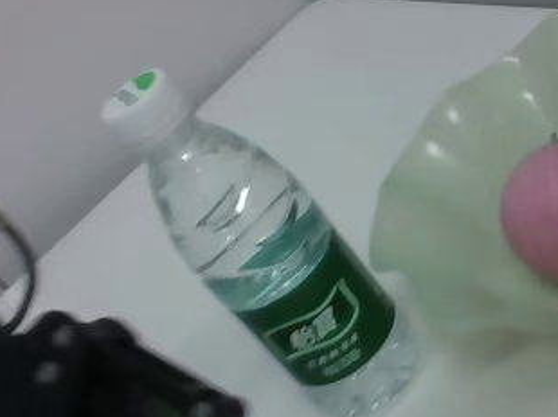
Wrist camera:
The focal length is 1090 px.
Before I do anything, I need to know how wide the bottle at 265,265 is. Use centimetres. 5.6 centimetres
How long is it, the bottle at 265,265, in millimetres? 180 millimetres
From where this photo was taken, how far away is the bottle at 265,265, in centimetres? 44.5 centimetres
